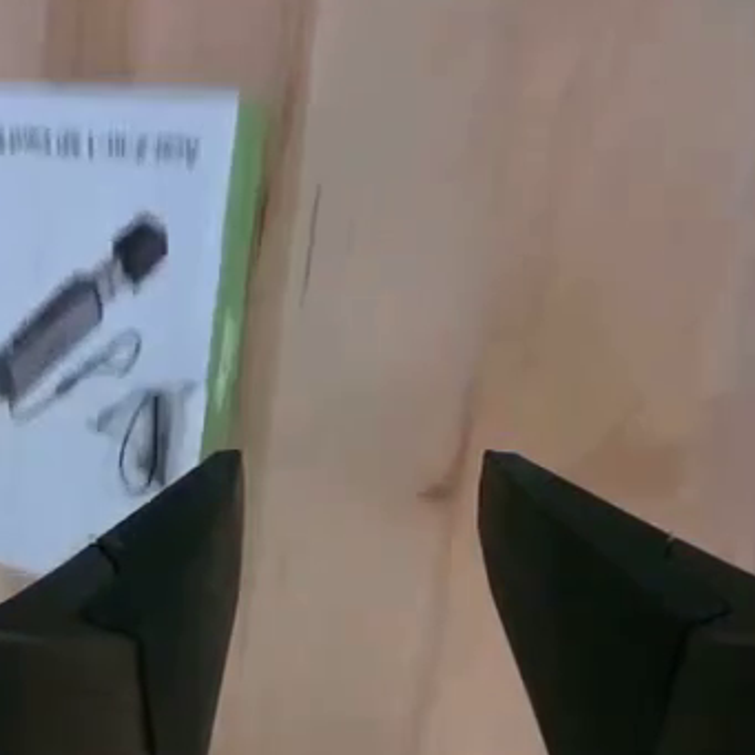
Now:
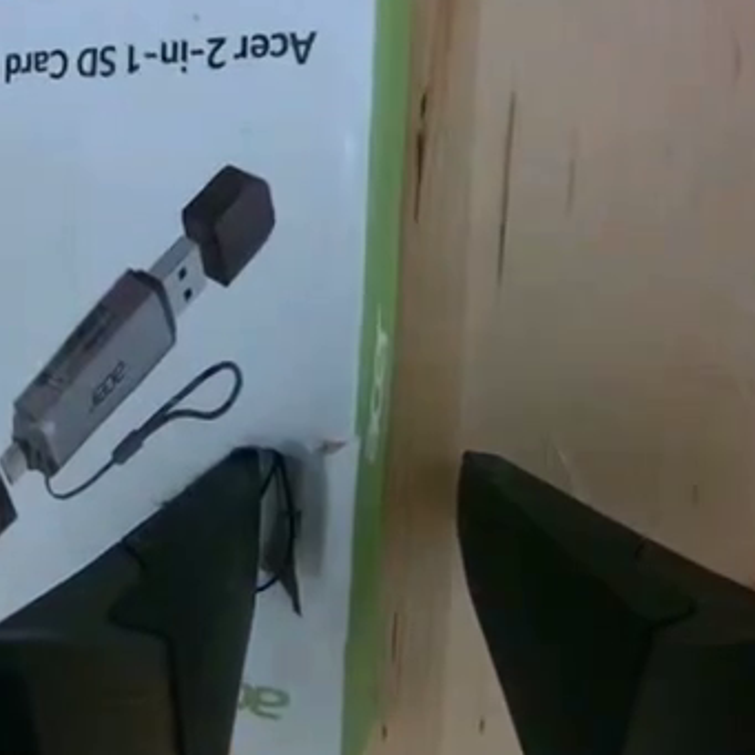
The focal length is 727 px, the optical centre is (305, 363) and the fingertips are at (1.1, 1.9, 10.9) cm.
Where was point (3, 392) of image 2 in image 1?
out of view
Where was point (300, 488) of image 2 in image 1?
[169, 414]
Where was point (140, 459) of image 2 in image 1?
[72, 395]
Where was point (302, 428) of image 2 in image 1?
[174, 376]
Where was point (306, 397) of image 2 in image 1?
[177, 359]
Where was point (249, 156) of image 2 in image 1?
[156, 207]
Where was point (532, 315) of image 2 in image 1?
[322, 316]
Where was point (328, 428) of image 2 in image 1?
[188, 376]
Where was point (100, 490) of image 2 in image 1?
[45, 415]
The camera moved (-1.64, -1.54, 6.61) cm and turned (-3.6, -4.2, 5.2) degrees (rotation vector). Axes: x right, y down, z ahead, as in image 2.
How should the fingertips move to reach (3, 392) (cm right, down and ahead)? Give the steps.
Match in image 1: out of view, so can't triangulate
Depth ≈ 12.3 cm
Right of the camera = (x - centre x) * depth / focal length = (3 - 305) * 12.3 / 727 = -5.1 cm
Down from the camera = (y - centre y) * depth / focal length = (392 - 363) * 12.3 / 727 = 0.5 cm
Offset = (right, down, depth) - fingertips = (-5.1, 0.5, 12.3) - (1.1, 1.9, 10.9) = (-6.2, -1.4, 1.4) cm
Between the fingers? no
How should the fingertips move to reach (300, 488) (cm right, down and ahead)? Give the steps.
Match in image 1: (169, 414)
Lens distortion: small
Corrected for the turn = (169, 414) rotated by (3.6, 4.2, -5.2) degrees = (227, 378)
Disparity in y = 378 - 488 = -110 px
Pixels from centre = 378 - 363 = 15 px
Depth = (focal length * move down - pixels from centre * move ahead) / disparity = (727 * (-1.54) - 15 * 6.61) / (-110) = (-1119.58 - 99.15) / (-110) = -1218.73 / (-110) = 11.1 cm
Right of the camera = (x - centre x) * depth / focal length = (300 - 305) * 11.1 / 727 = -0.1 cm
Down from the camera = (y - centre y) * depth / focal length = (488 - 363) * 11.1 / 727 = 1.9 cm
Offset = (right, down, depth) - fingertips = (-0.1, 1.9, 11.1) - (1.1, 1.9, 10.9) = (-1.2, 0.0, 0.2) cm
Between the fingers? yes
